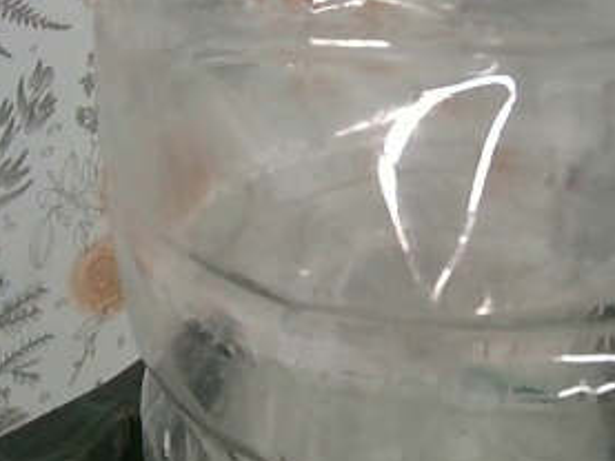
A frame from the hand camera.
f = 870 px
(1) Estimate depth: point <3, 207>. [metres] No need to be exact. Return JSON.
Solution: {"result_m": 0.38}
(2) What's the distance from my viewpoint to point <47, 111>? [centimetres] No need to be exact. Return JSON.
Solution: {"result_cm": 39}
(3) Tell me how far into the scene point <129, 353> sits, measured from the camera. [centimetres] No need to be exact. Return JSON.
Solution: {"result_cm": 36}
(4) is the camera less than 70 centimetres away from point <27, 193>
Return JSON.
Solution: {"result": true}
